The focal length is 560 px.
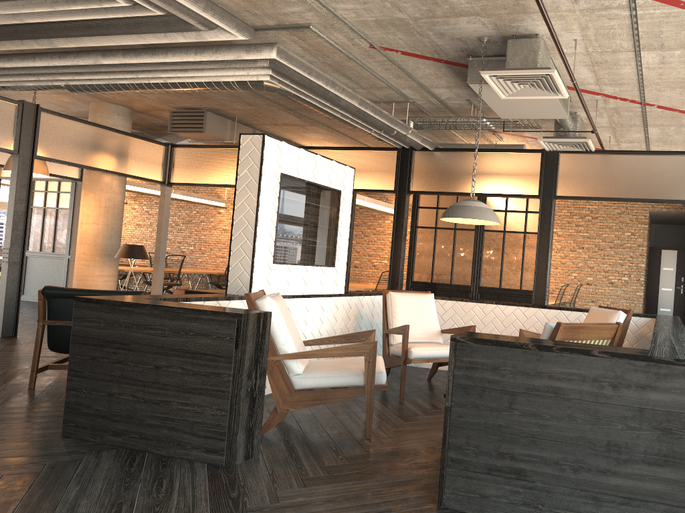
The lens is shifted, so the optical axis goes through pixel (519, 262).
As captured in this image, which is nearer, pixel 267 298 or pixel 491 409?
pixel 491 409

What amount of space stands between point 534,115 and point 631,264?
599 centimetres

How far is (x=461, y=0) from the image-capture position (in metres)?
4.03

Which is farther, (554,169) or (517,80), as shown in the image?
(554,169)

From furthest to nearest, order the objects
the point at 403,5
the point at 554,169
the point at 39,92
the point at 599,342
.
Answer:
the point at 39,92 > the point at 554,169 > the point at 403,5 > the point at 599,342

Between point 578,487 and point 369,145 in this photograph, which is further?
point 369,145

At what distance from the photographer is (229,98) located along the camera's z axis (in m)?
7.00

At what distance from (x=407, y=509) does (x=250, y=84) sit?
14.6 ft

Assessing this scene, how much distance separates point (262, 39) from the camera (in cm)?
503

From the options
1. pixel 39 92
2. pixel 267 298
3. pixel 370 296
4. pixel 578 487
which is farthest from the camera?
pixel 39 92

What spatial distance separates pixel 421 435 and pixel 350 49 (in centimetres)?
352

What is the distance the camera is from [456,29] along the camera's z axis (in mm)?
4531

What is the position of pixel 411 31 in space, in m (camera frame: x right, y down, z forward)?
(-0.90, -1.92, 4.62)

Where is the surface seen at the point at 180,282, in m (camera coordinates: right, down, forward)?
(-6.89, 0.42, 11.35)

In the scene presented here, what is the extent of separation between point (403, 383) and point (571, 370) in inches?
105

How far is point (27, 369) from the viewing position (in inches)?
193

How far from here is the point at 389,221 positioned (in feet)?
41.6

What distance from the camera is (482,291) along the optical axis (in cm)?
814

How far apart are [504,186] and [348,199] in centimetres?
214

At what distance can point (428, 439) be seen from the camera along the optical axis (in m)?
3.71

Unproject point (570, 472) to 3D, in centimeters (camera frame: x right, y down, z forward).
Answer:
(24, 95, 251)

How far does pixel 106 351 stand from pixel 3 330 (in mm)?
4820

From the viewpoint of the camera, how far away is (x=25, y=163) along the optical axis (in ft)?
21.5
